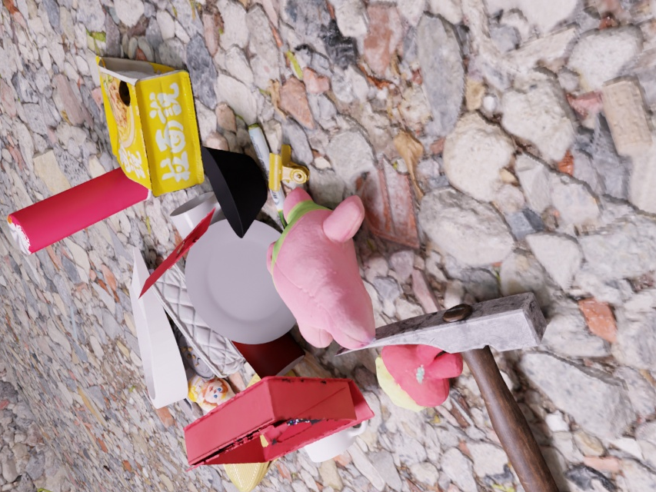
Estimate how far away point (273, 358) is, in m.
0.99
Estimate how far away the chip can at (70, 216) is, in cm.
111.0
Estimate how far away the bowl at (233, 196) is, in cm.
88.5
